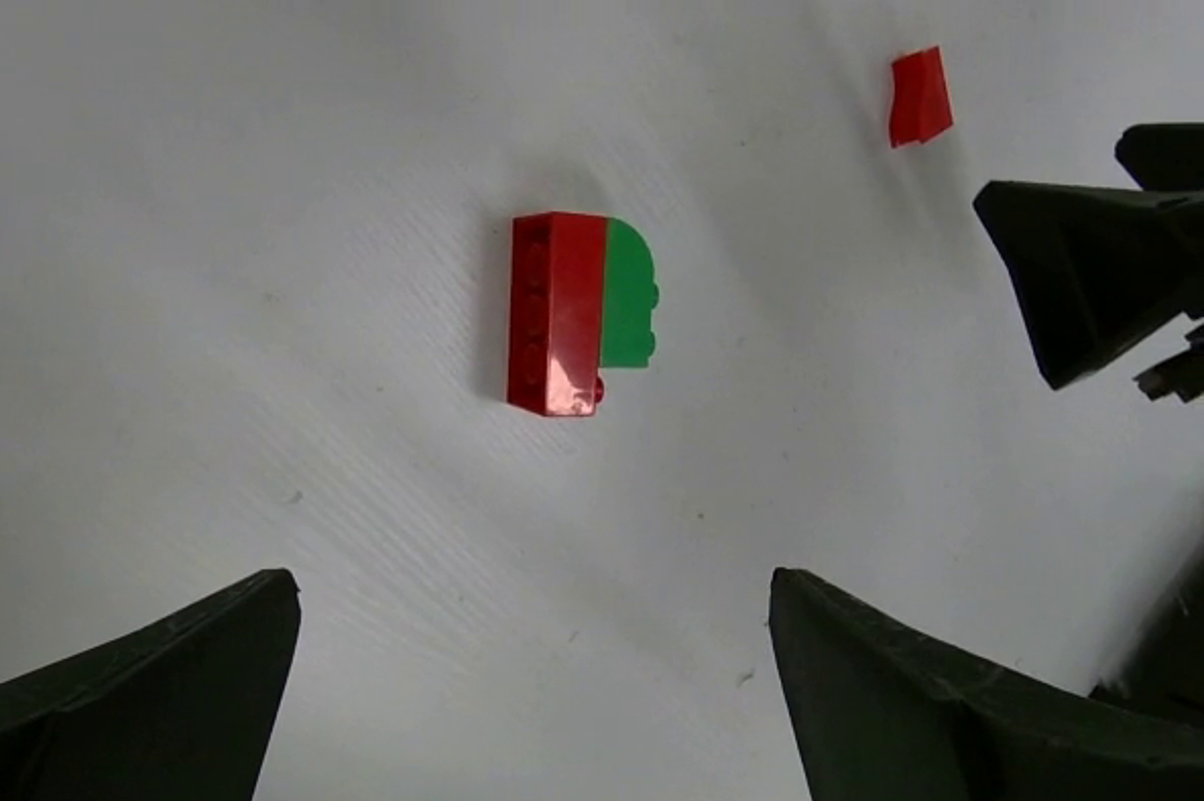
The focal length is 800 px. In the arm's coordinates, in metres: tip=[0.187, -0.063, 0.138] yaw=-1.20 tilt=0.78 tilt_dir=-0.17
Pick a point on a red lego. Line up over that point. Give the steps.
Red lego: pixel (922, 102)
Where the gripper would land: (359, 465)
Offset right in the picture: about 0.229 m
Offset up in the picture: about 0.130 m
Picture right, in the arm's axes = (cos(yaw), sin(yaw)) = (cos(-1.20), sin(-1.20)) = (0.362, -0.932)
Picture up, in the arm's axes = (-sin(yaw), cos(yaw)) = (0.932, 0.362)
Move = offset right * picture right + offset up * picture up = 0.229 * (0.362, -0.932) + 0.130 * (0.932, 0.362) = (0.204, -0.166) m
Target = tip + move = (0.187, -0.063) + (0.204, -0.166) = (0.391, -0.229) m
Distance to move = sqrt(0.204^2 + (-0.166)^2) = 0.263 m
Already lined up (within 0.02 m)? 0.263 >= 0.02, so no
